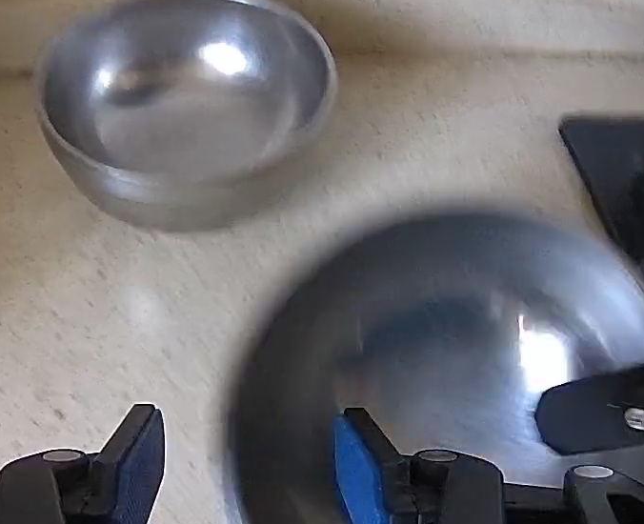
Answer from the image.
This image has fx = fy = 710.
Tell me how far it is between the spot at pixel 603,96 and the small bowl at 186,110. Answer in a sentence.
The 3D distance between the spot at pixel 603,96 and the small bowl at 186,110 comes to 0.229 m.
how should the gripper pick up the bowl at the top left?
put one finger inside and one outside the rim, then close gently and lift it level so the smooth metal doesn't slip.
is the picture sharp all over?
no, it's a bit blurry, especially around the edge of the big dark pan.
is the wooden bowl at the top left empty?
it looks empty, but it's a shiny metal bowl rather than a wooden one.
